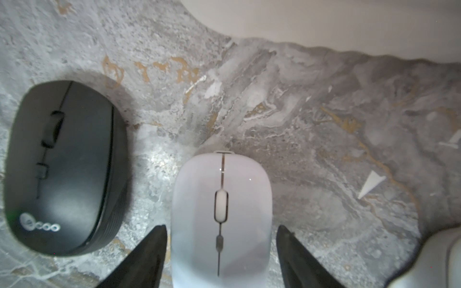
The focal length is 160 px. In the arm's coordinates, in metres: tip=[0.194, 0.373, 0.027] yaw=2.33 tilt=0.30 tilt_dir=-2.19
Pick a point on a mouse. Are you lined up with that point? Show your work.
Mouse: pixel (66, 164)
Where the gripper would land: (222, 233)
Offset right in the picture ≈ -0.077 m
Offset up in the picture ≈ 0.041 m
Picture right, in the arm's axes = (cos(yaw), sin(yaw)) = (cos(2.33), sin(2.33)) = (-0.688, 0.725)
Picture up, in the arm's axes = (-sin(yaw), cos(yaw)) = (-0.725, -0.688)
Move = offset right × picture right + offset up × picture up = -0.077 × (-0.688, 0.725) + 0.041 × (-0.725, -0.688) = (0.023, -0.084) m
Goal = tip + move = (0.194, 0.373) + (0.023, -0.084) = (0.217, 0.289) m
Length of the move = √(0.023² + (-0.084)²) = 0.087 m
Lined up (within 0.02 m)? 0.087 ≥ 0.02, so no
